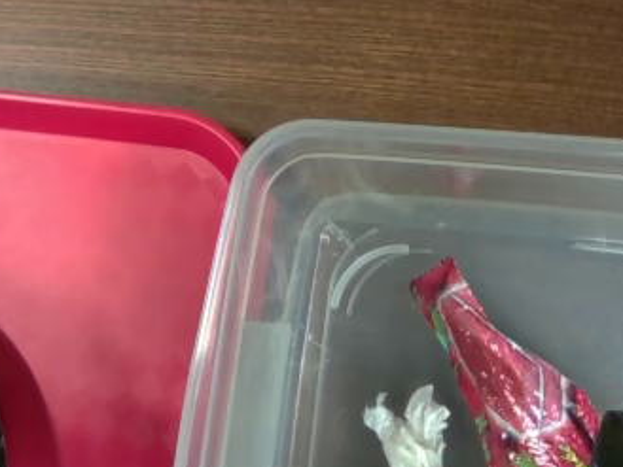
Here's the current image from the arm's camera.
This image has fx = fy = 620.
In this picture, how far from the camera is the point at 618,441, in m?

~0.090 m

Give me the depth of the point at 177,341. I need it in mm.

~254 mm

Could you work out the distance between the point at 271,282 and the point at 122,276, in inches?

~4.3 in

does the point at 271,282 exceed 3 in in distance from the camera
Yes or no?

yes

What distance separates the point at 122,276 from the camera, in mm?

~260 mm

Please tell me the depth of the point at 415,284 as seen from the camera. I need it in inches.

~9.3 in

